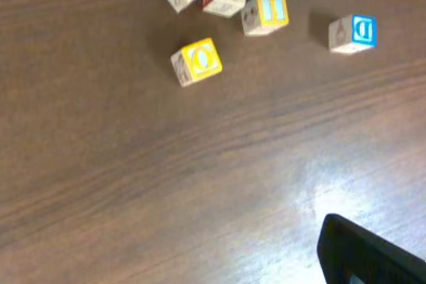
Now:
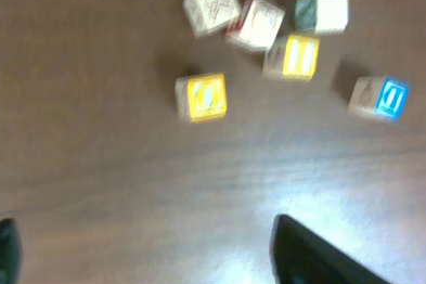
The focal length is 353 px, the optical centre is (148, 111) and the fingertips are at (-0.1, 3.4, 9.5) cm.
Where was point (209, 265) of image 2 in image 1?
[249, 225]
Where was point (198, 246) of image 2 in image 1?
[233, 208]
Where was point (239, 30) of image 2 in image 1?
out of view
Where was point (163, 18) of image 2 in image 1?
[145, 6]
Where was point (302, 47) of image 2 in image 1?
[272, 1]
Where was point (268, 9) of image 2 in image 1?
out of view
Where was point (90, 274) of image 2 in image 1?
[138, 258]
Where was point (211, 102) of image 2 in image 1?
[207, 64]
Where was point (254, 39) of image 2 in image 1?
[228, 3]
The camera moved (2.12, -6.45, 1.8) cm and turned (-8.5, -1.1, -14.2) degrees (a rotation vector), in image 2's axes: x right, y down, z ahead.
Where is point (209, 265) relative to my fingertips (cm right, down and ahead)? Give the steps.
Same point in image 1: (249, 225)
Lens distortion: small
With the camera's turn undone = (249, 225) rotated by (8.5, 1.1, 14.2) degrees = (228, 191)
Parallax in y = 191 - 265 = -74 px
Pixels from centre = 191 - 111 = 80 px
Depth = (focal length * move down - pixels from centre * move ahead) / parallax = (353 * (-6.45) - 80 * 1.8) / (-74) = (-2276.85 - 144) / (-74) = -2420.85 / (-74) = 32.7 cm
Right of the camera = (x - centre x) * depth / focal length = (209 - 148) * 32.7 / 353 = 5.7 cm
Down from the camera = (y - centre y) * depth / focal length = (265 - 111) * 32.7 / 353 = 14.3 cm
Offset = (right, down, depth) - fingertips = (5.7, 14.3, 32.7) - (-0.1, 3.4, 9.5) = (5.8, 10.9, 23.2) cm
Between the fingers? no
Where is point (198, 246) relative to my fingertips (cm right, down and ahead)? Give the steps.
Same point in image 1: (233, 208)
Lens distortion: small
With the camera's turn undone = (233, 208) rotated by (8.5, 1.1, 14.2) degrees = (218, 172)
Parallax in y = 172 - 246 = -74 px
Pixels from centre = 172 - 111 = 61 px
Depth = (focal length * move down - pixels from centre * move ahead) / parallax = (353 * (-6.45) - 61 * 1.8) / (-74) = (-2276.85 - 109.8) / (-74) = -2386.65 / (-74) = 32.3 cm
Right of the camera = (x - centre x) * depth / focal length = (198 - 148) * 32.3 / 353 = 4.6 cm
Down from the camera = (y - centre y) * depth / focal length = (246 - 111) * 32.3 / 353 = 12.4 cm
Offset = (right, down, depth) - fingertips = (4.6, 12.4, 32.3) - (-0.1, 3.4, 9.5) = (4.7, 9.0, 22.8) cm
Between the fingers? no
